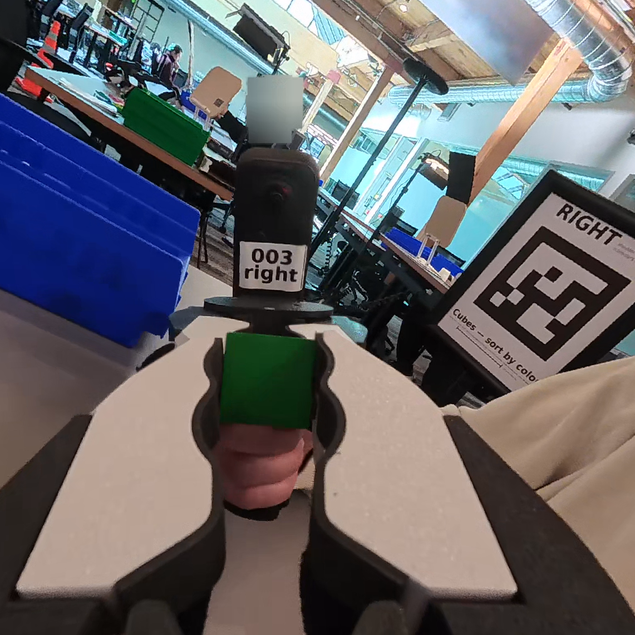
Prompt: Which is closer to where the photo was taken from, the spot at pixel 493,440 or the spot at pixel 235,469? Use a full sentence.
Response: Comparing the spot at pixel 493,440 and the spot at pixel 235,469, the smaller distance from the camera belongs to the spot at pixel 235,469.

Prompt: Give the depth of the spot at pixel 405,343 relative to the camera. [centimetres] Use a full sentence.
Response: Along the camera's viewing axis, the spot at pixel 405,343 is 314.5 cm out.

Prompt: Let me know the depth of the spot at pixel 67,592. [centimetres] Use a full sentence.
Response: The spot at pixel 67,592 appears at a camera distance of 5.4 cm.

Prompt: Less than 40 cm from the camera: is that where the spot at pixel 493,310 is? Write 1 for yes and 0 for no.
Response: 0

